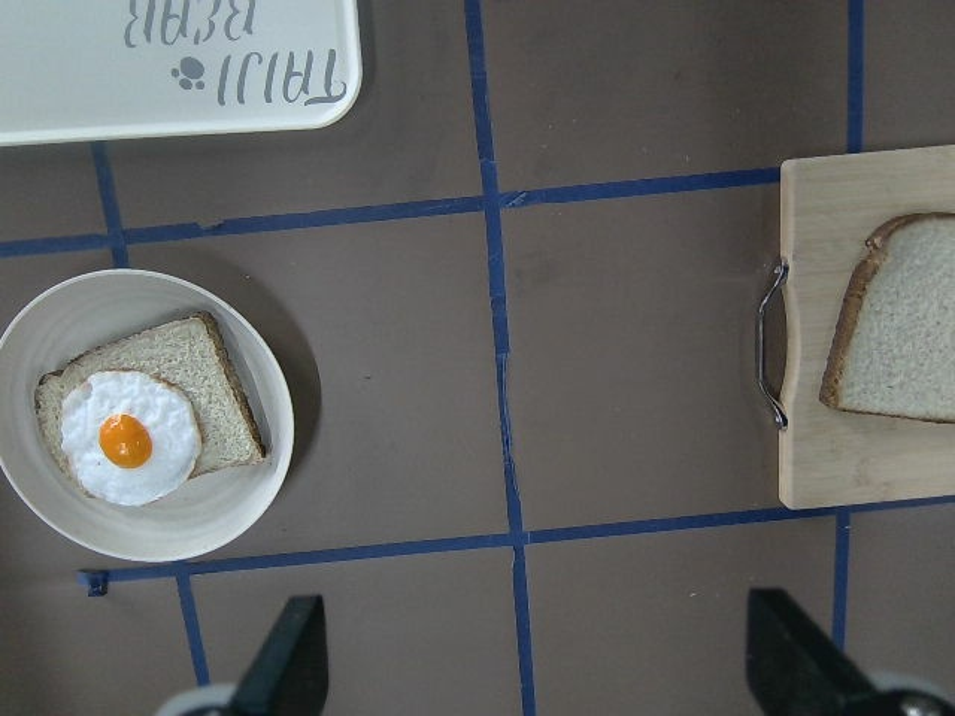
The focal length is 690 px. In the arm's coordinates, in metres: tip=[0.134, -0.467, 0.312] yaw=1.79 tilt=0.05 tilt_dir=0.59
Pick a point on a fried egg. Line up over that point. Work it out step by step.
Fried egg: pixel (130, 443)
Spot straight below the gripper: (490, 370)
Offset right in the picture ~ -0.234 m
Offset up in the picture ~ -0.036 m
Picture right, in the arm's axes = (cos(yaw), sin(yaw)) = (cos(1.79), sin(1.79)) = (-0.217, 0.976)
Picture up, in the arm's axes = (-sin(yaw), cos(yaw)) = (-0.976, -0.217)
Move = offset right * picture right + offset up * picture up = -0.234 * (-0.217, 0.976) + (-0.036) * (-0.976, -0.217) = (0.086, -0.221) m
New position = tip + move = (0.134, -0.467) + (0.086, -0.221) = (0.220, -0.688) m
Length of the move = sqrt(0.086**2 + (-0.221)**2) = 0.237 m
Already lined up (within 0.02 m)? 0.237 >= 0.02, so no
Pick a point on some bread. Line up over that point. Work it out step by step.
Bread: pixel (890, 366)
Spot straight below the gripper: (490, 370)
Offset right in the picture ~ 0.259 m
Offset up in the picture ~ 0.001 m
Picture right, in the arm's axes = (cos(yaw), sin(yaw)) = (cos(1.79), sin(1.79)) = (-0.217, 0.976)
Picture up, in the arm's axes = (-sin(yaw), cos(yaw)) = (-0.976, -0.217)
Move = offset right * picture right + offset up * picture up = 0.259 * (-0.217, 0.976) + 0.001 * (-0.976, -0.217) = (-0.057, 0.253) m
New position = tip + move = (0.134, -0.467) + (-0.057, 0.253) = (0.077, -0.214) m
Length of the move = sqrt((-0.057)**2 + 0.253**2) = 0.259 m
Already lined up (within 0.02 m)? 0.259 >= 0.02, so no
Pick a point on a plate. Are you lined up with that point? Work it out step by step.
Plate: pixel (94, 309)
Spot straight below the gripper: (490, 370)
Offset right in the picture ~ -0.253 m
Offset up in the picture ~ 0.050 m
Picture right, in the arm's axes = (cos(yaw), sin(yaw)) = (cos(1.79), sin(1.79)) = (-0.217, 0.976)
Picture up, in the arm's axes = (-sin(yaw), cos(yaw)) = (-0.976, -0.217)
Move = offset right * picture right + offset up * picture up = -0.253 * (-0.217, 0.976) + 0.050 * (-0.976, -0.217) = (0.006, -0.258) m
New position = tip + move = (0.134, -0.467) + (0.006, -0.258) = (0.140, -0.725) m
Length of the move = sqrt(0.006**2 + (-0.258)**2) = 0.258 m
Lined up (within 0.02 m)? 0.258 >= 0.02, so no
